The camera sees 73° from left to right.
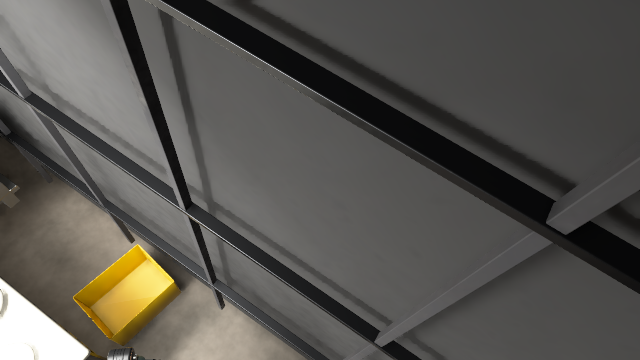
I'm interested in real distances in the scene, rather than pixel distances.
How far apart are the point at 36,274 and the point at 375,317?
2276 mm

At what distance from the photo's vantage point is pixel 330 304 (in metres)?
1.184

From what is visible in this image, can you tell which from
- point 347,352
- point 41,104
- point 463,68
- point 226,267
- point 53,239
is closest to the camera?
point 463,68

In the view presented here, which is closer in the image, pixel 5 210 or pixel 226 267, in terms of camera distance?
pixel 226 267

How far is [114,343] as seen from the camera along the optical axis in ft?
8.026

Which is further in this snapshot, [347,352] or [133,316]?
[133,316]

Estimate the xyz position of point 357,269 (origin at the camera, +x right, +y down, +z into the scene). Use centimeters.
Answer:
(9.4, 22.3, 107.7)

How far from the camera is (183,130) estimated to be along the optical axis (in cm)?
105.8

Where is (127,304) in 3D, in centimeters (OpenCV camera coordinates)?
(-113.8, 73.6, 255.1)

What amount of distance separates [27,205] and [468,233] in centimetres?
296.9

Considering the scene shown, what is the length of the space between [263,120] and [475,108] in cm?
41.5

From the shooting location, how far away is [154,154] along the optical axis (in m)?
1.329

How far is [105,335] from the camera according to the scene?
246.1 cm

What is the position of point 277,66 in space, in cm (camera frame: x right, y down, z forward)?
(-5.1, -13.6, 51.7)

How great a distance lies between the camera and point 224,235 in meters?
1.244

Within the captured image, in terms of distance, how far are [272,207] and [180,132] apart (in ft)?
0.972

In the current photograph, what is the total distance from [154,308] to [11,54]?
153.0 cm

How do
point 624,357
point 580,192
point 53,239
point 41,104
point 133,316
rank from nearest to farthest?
1. point 580,192
2. point 624,357
3. point 41,104
4. point 133,316
5. point 53,239

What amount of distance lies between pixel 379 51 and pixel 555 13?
7.82 inches

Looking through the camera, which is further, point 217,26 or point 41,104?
point 41,104

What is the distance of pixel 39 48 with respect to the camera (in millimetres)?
1217

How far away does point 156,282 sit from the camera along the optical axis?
2.632m

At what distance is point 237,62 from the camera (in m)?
0.715
